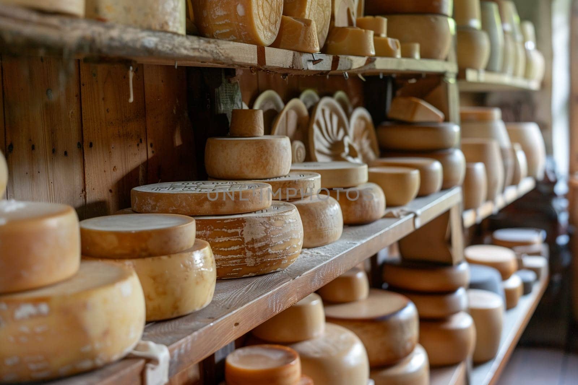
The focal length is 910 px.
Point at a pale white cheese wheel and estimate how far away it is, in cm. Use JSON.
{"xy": [174, 281], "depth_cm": 130.4}
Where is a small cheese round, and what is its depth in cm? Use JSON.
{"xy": [201, 198], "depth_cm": 147.9}
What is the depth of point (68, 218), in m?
1.151
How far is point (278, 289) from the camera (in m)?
1.462
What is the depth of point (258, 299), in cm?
141.0
